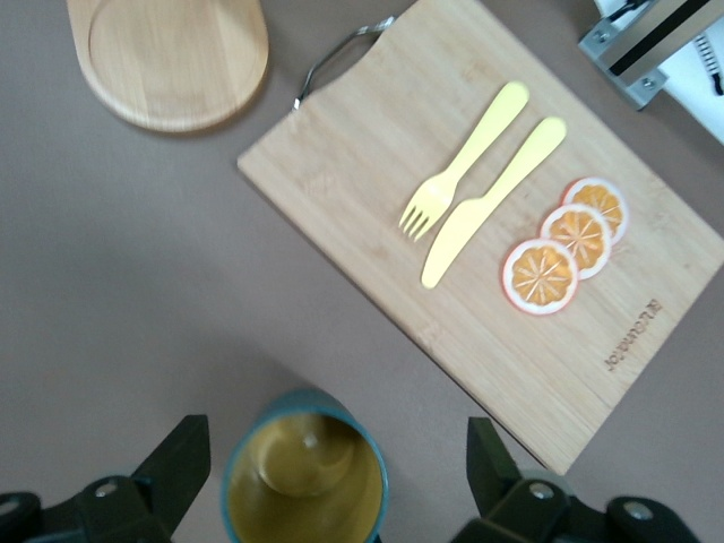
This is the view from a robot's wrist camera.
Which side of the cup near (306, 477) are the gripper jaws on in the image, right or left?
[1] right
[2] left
1

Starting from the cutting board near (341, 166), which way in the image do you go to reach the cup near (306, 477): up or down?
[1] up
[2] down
2

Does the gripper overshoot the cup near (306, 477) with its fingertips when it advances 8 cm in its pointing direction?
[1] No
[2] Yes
1

